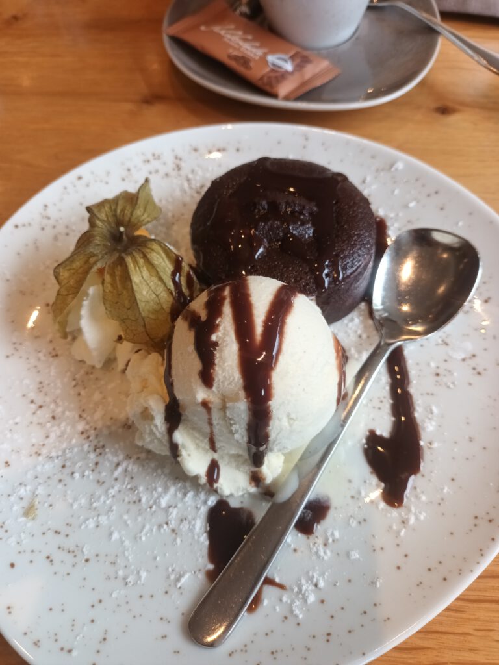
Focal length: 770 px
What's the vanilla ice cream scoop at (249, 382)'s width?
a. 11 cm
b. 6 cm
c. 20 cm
b
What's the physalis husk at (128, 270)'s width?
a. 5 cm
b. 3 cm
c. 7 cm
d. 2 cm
a
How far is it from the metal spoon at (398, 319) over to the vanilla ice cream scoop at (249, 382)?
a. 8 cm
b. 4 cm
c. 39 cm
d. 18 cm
a
